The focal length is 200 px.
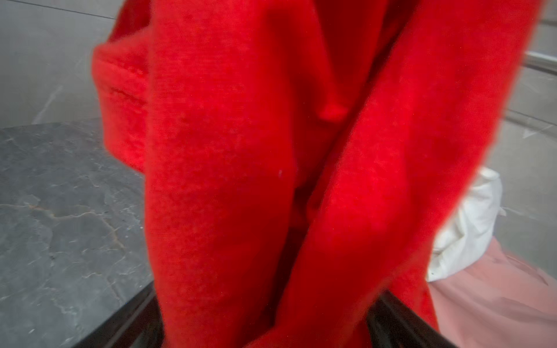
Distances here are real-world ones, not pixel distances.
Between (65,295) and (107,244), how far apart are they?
0.06m

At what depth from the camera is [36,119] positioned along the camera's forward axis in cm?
43.5

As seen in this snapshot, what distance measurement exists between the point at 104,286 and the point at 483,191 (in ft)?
1.49

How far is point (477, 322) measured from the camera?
225 mm

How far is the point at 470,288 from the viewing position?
244 mm

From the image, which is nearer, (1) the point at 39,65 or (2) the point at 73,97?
(1) the point at 39,65

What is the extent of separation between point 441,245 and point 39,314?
44.5 cm

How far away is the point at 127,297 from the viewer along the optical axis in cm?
20.2

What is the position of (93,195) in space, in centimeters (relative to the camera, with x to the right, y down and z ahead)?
(-25.3, 2.9, 28.6)

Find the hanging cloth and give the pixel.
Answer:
(241,180)

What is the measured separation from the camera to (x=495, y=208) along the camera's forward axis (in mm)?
252

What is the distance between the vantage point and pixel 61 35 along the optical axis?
40.3 centimetres

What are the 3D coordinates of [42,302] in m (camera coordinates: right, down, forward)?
(-0.213, 0.114, 0.185)

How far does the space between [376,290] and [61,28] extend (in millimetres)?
647

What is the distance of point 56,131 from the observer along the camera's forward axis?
1.236 ft

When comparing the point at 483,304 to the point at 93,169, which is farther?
the point at 93,169

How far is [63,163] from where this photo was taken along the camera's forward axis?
0.32 m

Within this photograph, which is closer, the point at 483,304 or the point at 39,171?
the point at 483,304
